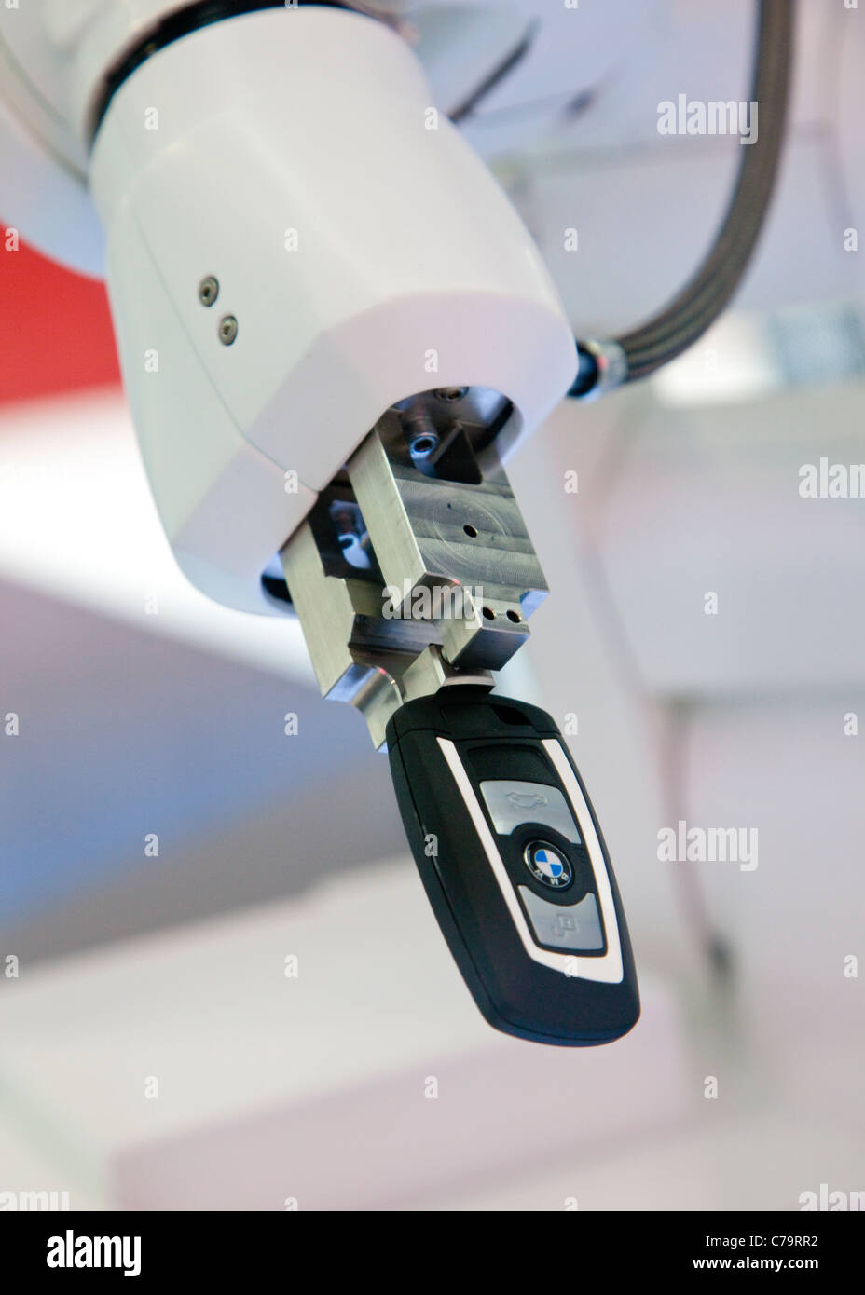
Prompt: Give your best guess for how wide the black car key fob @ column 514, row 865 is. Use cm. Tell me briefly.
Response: 3.4cm or so.

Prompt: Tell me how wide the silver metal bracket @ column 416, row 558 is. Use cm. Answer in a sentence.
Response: That'd be about 5.2cm.

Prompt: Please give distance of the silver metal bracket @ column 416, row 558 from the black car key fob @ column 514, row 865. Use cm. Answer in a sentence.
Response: I get 6.5cm.

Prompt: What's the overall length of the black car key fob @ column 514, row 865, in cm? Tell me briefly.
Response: 7.2cm end to end.

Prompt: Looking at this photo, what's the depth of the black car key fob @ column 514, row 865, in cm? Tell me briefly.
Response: 36.4cm from the camera.

